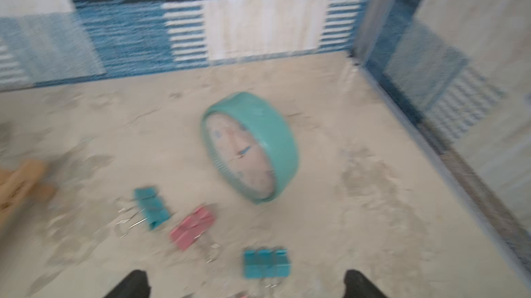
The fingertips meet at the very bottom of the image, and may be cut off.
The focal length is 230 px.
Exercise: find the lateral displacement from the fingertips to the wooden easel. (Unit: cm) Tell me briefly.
Roughly 25.6 cm left.
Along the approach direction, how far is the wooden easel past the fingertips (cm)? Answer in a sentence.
The wooden easel is 15.1 cm ahead.
